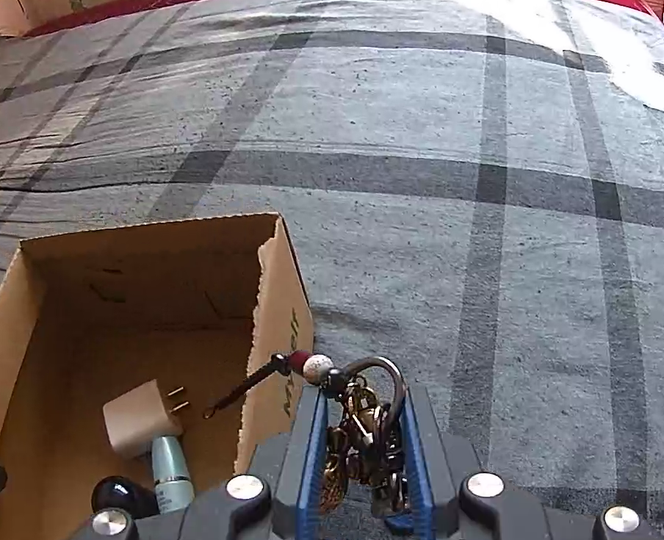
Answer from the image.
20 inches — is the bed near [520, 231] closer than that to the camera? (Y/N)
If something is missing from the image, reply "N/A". Y
